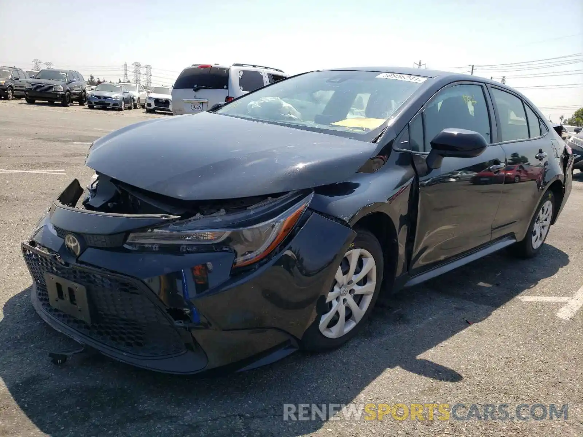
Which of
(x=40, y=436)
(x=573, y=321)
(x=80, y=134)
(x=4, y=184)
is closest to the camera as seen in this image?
(x=40, y=436)

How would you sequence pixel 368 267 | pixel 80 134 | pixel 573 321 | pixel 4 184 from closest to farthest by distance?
pixel 368 267 → pixel 573 321 → pixel 4 184 → pixel 80 134

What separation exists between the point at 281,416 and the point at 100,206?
4.35 feet

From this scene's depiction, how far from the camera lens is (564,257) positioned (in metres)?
5.30

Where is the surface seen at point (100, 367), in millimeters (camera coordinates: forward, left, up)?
(2486, 925, -719)

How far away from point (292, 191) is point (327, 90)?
1.49 m

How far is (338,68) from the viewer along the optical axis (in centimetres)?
407

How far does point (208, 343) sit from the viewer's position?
7.15 feet

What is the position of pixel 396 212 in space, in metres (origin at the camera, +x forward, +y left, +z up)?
(2.93, -0.60, 0.04)

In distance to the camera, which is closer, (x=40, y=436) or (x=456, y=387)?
(x=40, y=436)

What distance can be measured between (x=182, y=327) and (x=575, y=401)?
2.05m

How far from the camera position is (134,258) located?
7.07ft

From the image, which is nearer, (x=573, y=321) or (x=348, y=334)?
(x=348, y=334)

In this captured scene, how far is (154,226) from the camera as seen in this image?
2189mm

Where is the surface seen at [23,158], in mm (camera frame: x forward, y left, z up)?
(7723, 4022, 905)

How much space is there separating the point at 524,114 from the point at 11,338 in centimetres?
432

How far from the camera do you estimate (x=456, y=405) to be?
2.52m

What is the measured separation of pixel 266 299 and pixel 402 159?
4.20 feet

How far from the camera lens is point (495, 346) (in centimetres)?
317

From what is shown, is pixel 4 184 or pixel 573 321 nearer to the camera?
pixel 573 321

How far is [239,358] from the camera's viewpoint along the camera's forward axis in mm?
2275

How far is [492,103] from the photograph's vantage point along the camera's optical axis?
13.3 feet

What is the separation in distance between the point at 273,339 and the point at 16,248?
2.57 metres
